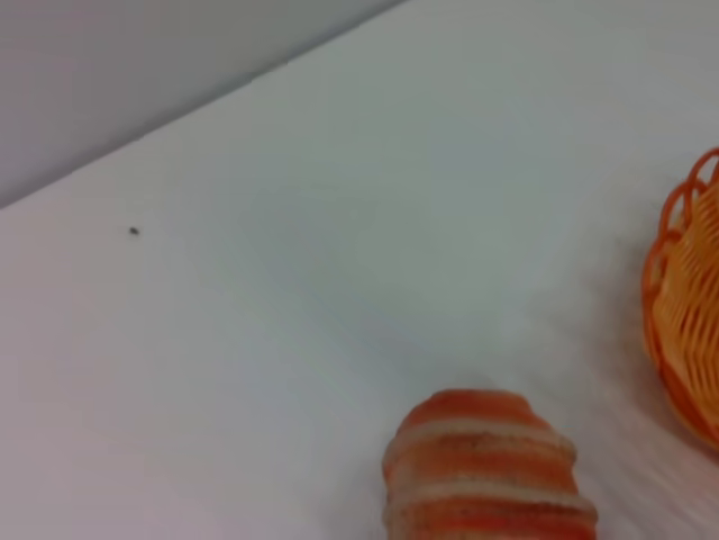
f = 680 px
Prompt: Which is the far one, point x=88, y=318 or point x=201, y=107?
Response: point x=201, y=107

Prompt: Please report the distance between the lens and point x=60, y=522.
Response: approx. 28.6cm

Prompt: What distance separates point x=352, y=363 from the camera?
Response: approx. 31.0cm

Prompt: Which is nearer to us in this shot, point x=97, y=118 or point x=279, y=333?
Response: point x=279, y=333

